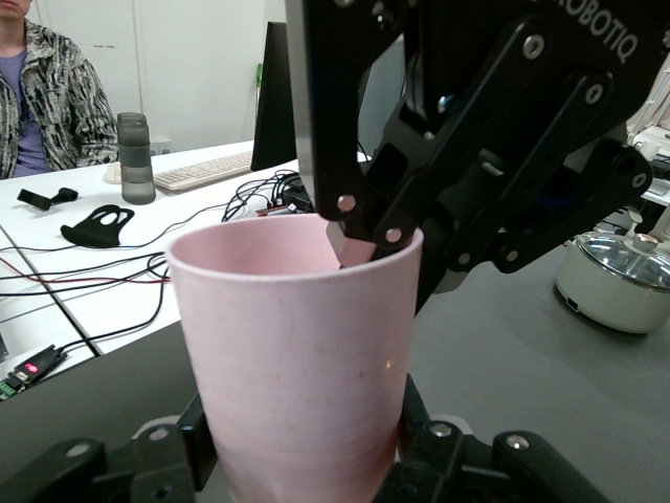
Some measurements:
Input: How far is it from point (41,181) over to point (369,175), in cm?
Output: about 120.3 centimeters
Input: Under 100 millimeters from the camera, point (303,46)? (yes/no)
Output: yes
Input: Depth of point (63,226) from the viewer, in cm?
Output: about 85.7 centimeters
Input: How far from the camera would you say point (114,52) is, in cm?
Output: about 195.1 centimeters
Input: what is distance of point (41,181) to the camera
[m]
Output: about 1.027 meters
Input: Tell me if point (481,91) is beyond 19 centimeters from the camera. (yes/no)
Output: no
